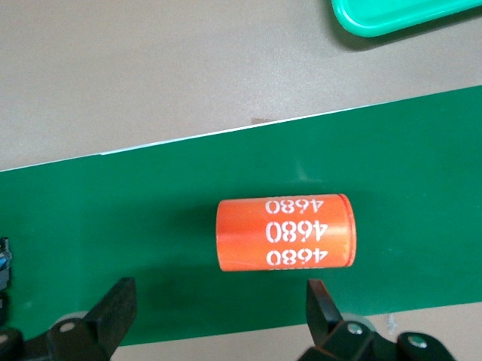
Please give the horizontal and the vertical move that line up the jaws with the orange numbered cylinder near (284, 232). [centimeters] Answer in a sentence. In the wrist camera view, aligning the jaws with the orange numbered cylinder near (284, 232) takes a move of 3.4 centimeters to the right and 3.2 centimeters up.
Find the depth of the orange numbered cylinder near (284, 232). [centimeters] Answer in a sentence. As far as I can tell, the orange numbered cylinder near (284, 232) is 16.1 centimeters from the camera.
